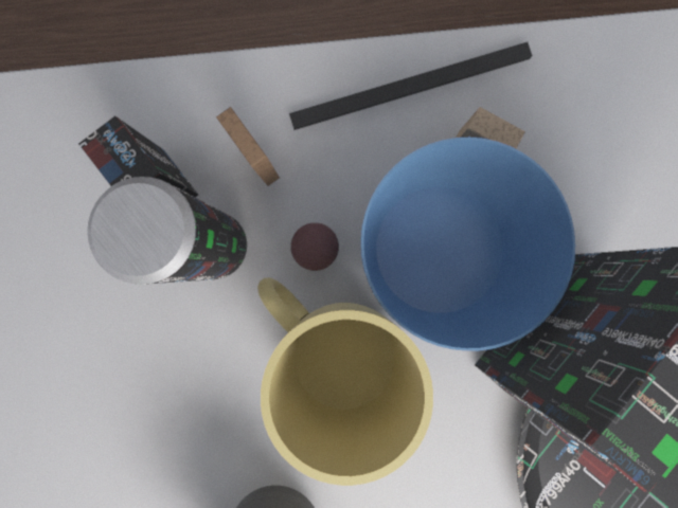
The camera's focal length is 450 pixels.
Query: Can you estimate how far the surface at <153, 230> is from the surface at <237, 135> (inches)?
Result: 3.8
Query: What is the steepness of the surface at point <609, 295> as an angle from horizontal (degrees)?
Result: 90
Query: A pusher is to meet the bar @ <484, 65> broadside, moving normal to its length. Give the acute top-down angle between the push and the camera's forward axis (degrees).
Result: 17
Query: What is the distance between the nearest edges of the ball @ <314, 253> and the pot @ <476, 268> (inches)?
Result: 0.8
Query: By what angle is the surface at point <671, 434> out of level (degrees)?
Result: 0
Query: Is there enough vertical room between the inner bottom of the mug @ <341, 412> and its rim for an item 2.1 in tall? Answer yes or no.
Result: Yes.
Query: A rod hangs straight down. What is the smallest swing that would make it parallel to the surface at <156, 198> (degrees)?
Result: 90
